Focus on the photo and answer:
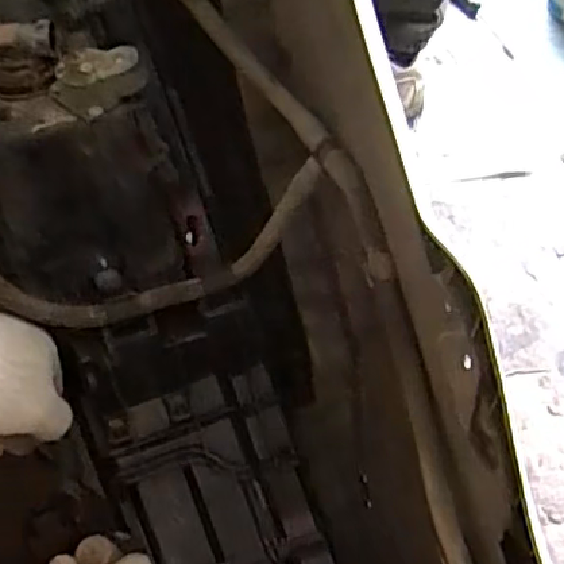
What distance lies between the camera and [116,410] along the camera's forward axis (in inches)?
21.04

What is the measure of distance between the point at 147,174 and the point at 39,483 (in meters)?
0.257

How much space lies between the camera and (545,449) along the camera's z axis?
0.680 m

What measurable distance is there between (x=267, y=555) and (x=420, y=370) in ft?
0.680

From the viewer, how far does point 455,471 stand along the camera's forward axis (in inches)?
16.44

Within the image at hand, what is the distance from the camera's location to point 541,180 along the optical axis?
0.910 m

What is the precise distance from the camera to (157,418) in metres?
0.540

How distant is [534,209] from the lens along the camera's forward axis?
0.876m

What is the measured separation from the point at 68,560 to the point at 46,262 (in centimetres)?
21.0

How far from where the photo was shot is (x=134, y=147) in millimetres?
480

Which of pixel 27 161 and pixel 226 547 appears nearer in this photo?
pixel 27 161

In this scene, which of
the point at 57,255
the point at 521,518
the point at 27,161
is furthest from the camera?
the point at 57,255

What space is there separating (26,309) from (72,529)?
0.205 metres

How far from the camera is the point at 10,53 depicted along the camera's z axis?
451 mm

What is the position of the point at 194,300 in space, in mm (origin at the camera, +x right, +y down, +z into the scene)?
(-59, 13, 505)

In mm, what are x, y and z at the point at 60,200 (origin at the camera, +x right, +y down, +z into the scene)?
(-138, -50, 471)

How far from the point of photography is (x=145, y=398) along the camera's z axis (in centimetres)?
53.7

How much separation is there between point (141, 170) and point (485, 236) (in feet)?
1.559

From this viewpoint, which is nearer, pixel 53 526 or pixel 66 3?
pixel 66 3

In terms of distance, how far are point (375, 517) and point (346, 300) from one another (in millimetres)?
175

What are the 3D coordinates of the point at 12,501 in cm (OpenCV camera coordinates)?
(-20.8, 16.9, 56.4)

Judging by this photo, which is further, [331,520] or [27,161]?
[331,520]

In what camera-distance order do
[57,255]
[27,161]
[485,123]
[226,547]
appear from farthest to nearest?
[485,123]
[226,547]
[57,255]
[27,161]
